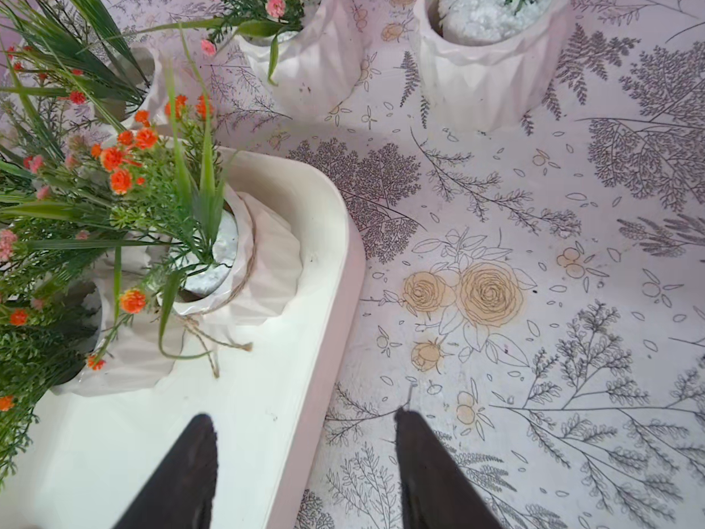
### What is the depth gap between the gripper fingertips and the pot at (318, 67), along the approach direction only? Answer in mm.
249 millimeters

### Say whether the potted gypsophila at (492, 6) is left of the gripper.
No

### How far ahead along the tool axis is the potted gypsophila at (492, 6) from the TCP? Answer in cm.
20.9 centimeters

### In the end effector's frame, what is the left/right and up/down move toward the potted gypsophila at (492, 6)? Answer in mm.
Right: 117 millimeters, up: 93 millimeters

